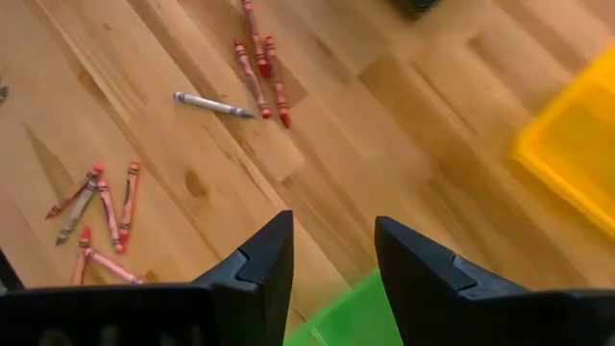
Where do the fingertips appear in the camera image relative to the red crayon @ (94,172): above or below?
below
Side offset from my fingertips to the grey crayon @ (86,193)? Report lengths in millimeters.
269 mm left
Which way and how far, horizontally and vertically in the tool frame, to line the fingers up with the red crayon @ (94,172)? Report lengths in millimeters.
258 mm left, then 66 mm down
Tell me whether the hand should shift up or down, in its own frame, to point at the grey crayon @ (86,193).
down
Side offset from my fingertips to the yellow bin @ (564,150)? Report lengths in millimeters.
202 mm right
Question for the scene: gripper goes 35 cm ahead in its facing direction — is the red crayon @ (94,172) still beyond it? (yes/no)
no
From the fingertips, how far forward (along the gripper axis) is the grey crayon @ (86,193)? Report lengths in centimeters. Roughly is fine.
22 cm
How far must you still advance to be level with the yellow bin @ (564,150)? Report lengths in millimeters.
157 mm
